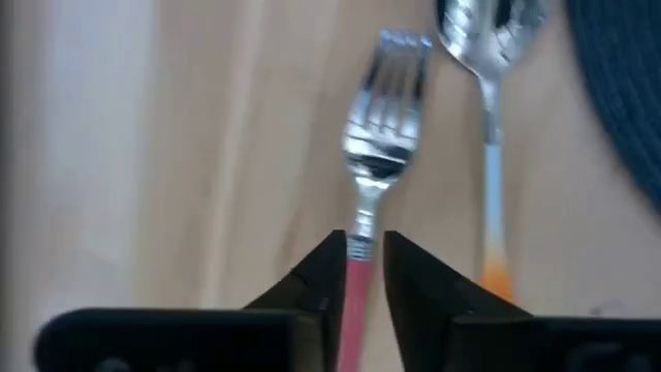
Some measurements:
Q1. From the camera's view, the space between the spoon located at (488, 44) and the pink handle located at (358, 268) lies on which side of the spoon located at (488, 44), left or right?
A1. left

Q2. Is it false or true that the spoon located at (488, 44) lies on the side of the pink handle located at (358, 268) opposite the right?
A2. false

